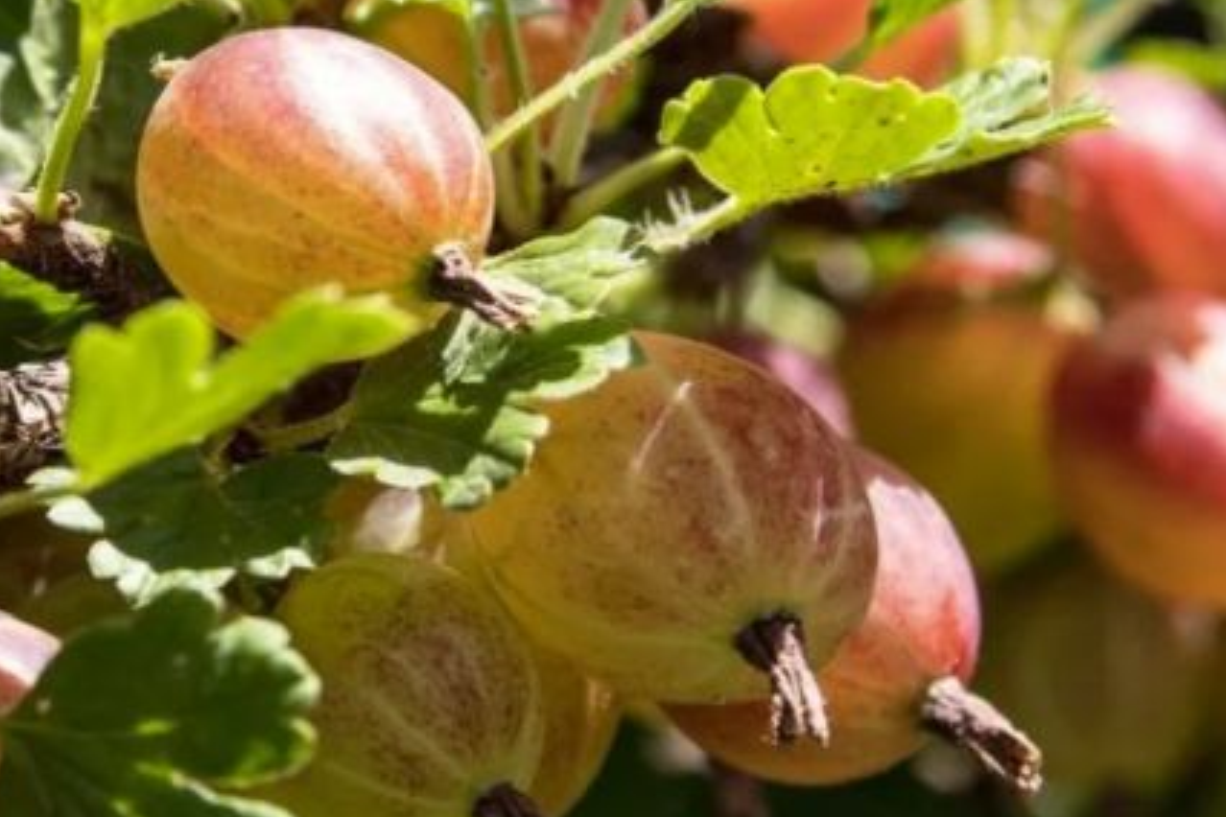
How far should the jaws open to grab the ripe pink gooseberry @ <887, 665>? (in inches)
0.6 inches
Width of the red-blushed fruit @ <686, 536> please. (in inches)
0.7 inches
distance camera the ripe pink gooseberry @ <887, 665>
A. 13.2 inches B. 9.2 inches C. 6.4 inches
B.
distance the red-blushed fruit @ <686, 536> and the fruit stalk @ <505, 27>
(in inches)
1.3 inches
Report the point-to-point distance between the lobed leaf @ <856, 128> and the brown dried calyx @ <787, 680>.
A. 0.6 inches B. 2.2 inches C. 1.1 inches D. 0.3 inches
C.
